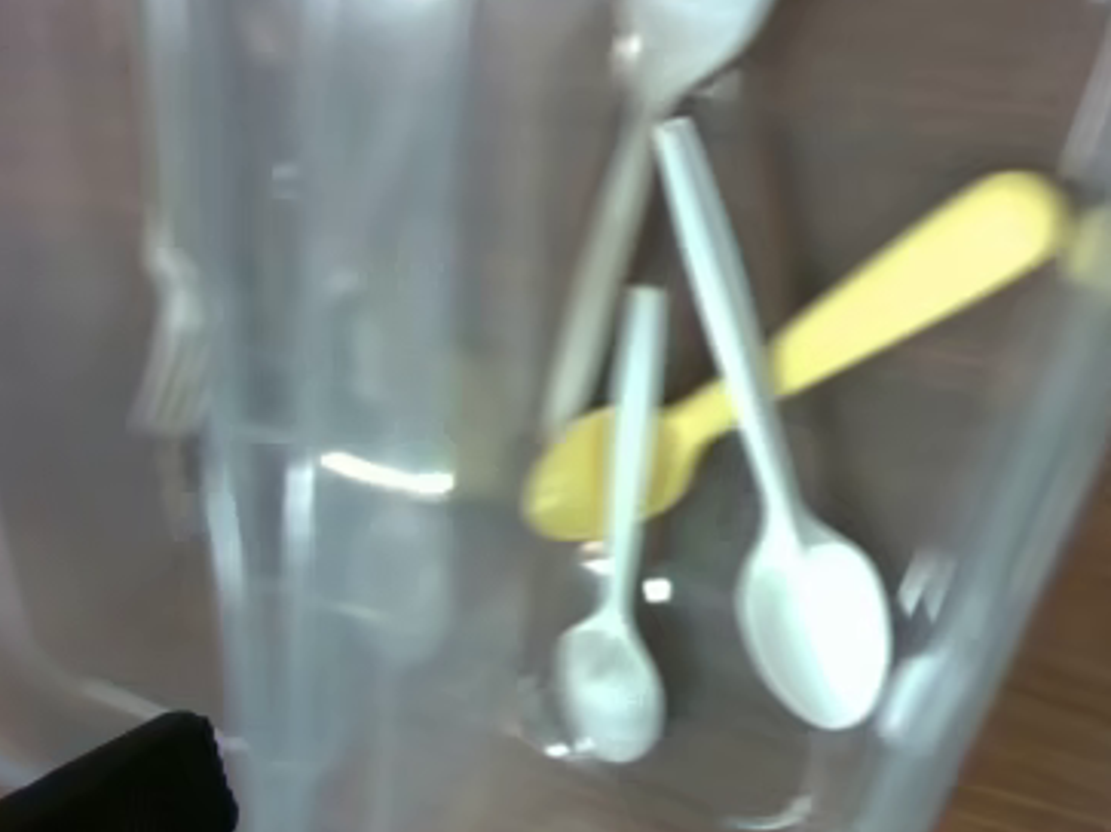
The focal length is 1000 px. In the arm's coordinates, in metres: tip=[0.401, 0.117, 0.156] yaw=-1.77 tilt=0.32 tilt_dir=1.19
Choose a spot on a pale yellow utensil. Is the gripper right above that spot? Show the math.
Pale yellow utensil: pixel (980, 240)
Spot straight below the gripper: (914, 325)
Error right in the image ≈ 0.013 m
Error up in the image ≈ 0.021 m
Image right, in the arm's axes = (cos(yaw), sin(yaw)) = (cos(-1.77), sin(-1.77)) = (-0.198, -0.980)
Image up, in the arm's axes = (-sin(yaw), cos(yaw)) = (0.980, -0.198)
Move = error right × image right + error up × image up = 0.013 × (-0.198, -0.980) + 0.021 × (0.980, -0.198) = (0.018, -0.017) m
Target = tip + move = (0.401, 0.117) + (0.018, -0.017) = (0.419, 0.100) m
Distance to move = √(0.018² + (-0.017)²) = 0.025 m
Lined up (within 0.02 m)? 0.025 ≥ 0.02, so no
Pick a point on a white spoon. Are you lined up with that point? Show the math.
White spoon: pixel (812, 604)
Spot straight below the gripper: (914, 325)
Error right in the image ≈ -0.022 m
Error up in the image ≈ -0.083 m
Image right, in the arm's axes = (cos(yaw), sin(yaw)) = (cos(-1.77), sin(-1.77)) = (-0.198, -0.980)
Image up, in the arm's axes = (-sin(yaw), cos(yaw)) = (0.980, -0.198)
Move = error right × image right + error up × image up = -0.022 × (-0.198, -0.980) + (-0.083) × (0.980, -0.198) = (-0.077, 0.038) m
Target = tip + move = (0.401, 0.117) + (-0.077, 0.038) = (0.324, 0.155) m
Distance to move = √((-0.077)² + 0.038²) = 0.086 m
Lined up (within 0.02 m)? 0.086 ≥ 0.02, so no
